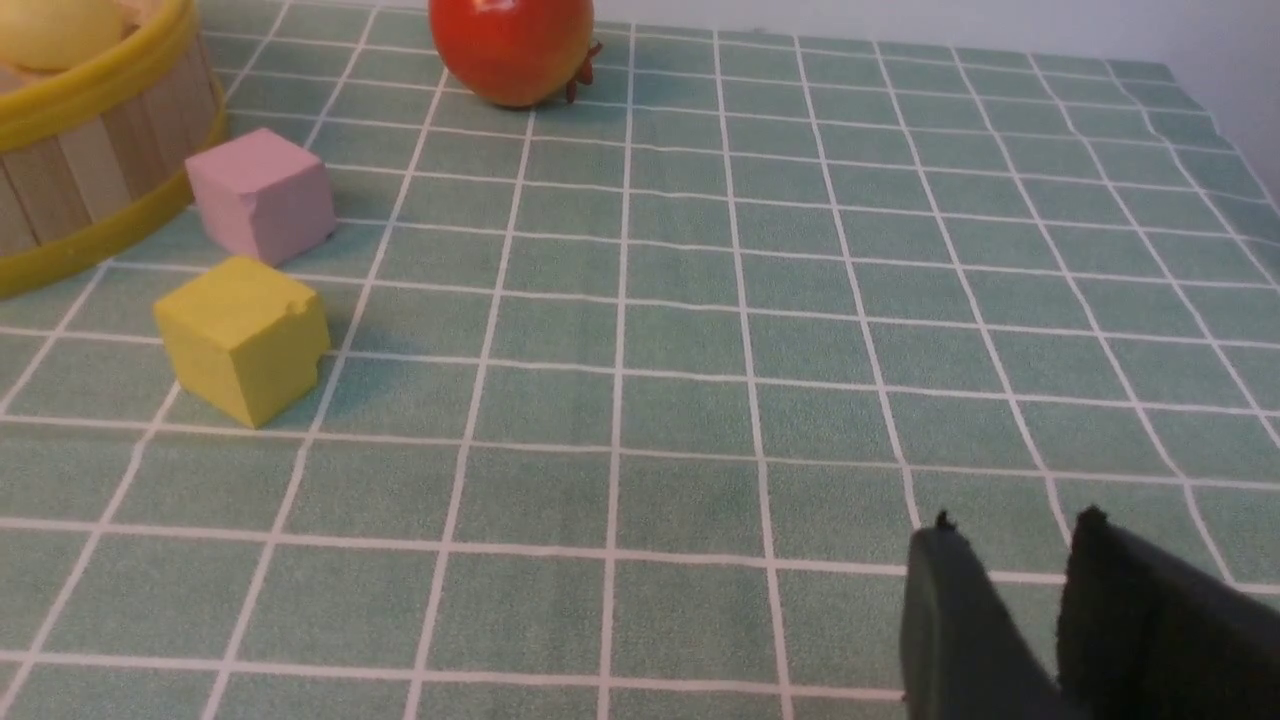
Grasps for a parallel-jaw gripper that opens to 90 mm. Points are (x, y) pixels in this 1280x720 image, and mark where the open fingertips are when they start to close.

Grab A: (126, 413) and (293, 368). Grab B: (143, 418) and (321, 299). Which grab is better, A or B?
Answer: B

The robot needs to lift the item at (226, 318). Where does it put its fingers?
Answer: [[157, 359], [270, 422]]

